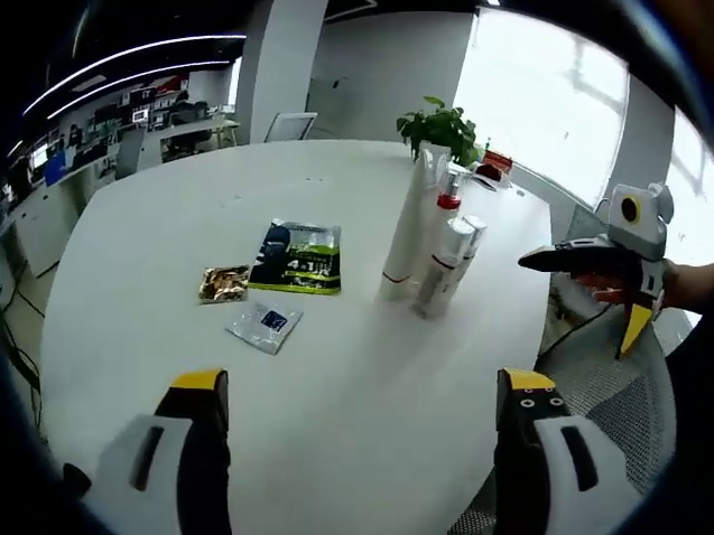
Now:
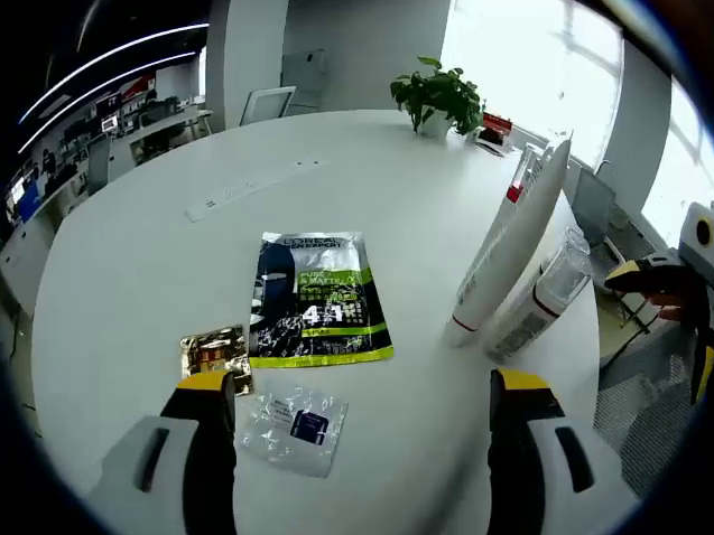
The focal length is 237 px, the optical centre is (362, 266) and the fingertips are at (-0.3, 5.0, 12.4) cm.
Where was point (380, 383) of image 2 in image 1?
[327, 307]
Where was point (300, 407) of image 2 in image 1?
[272, 309]
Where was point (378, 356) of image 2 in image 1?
[329, 292]
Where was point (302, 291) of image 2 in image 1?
[291, 252]
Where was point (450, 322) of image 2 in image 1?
[383, 279]
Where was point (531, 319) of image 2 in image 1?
[434, 273]
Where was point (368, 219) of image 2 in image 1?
[352, 222]
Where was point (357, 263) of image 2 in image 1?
[331, 243]
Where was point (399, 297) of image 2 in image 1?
[355, 265]
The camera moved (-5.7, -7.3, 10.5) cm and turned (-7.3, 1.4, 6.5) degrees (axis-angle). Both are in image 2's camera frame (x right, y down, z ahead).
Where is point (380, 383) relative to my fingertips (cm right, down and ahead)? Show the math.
Same point in image 1: (327, 307)
Lens distortion: too large to triangulate
Estimated depth ≈ 16.8 cm
Right of the camera ≈ 1.4 cm
Down from the camera ≈ 9.0 cm
From the fingertips = (right, down, depth) − fingertips = (1.4, 9.0, 16.8) − (-0.3, 5.0, 12.4) = (1.7, 4.0, 4.4) cm
Would closing now pinch that exact spot? no
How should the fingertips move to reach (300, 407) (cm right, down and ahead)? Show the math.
Same point in image 1: (272, 309)
Lens distortion: too large to triangulate
Estimated depth ≈ 14.5 cm
Right of the camera ≈ -4.5 cm
Down from the camera ≈ 10.2 cm
From the fingertips = (right, down, depth) − fingertips = (-4.5, 10.2, 14.5) − (-0.3, 5.0, 12.4) = (-4.2, 5.2, 2.1) cm
Would closing now pinch that exact spot? no
